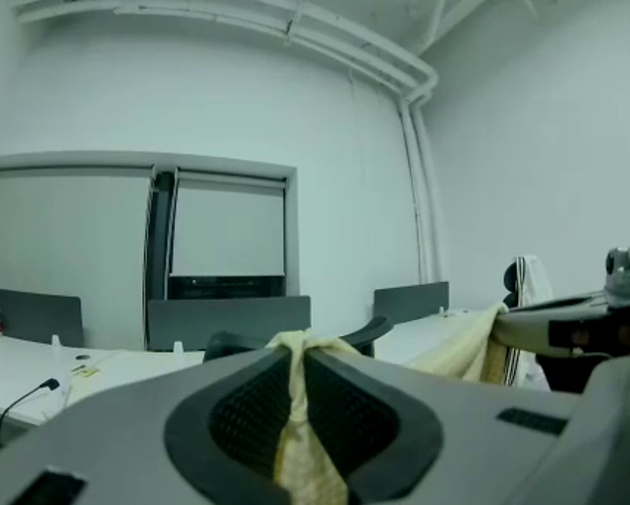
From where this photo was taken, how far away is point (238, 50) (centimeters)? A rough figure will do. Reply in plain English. Looking through the camera, point (238, 50) is about 119 centimeters away.
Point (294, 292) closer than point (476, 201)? Yes
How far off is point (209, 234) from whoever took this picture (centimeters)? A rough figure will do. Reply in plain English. From the viewpoint of this photo, point (209, 234) is 121 centimeters away.
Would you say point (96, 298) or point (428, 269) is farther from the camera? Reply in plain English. In this photo, of point (96, 298) and point (428, 269), the more distant one is point (428, 269).
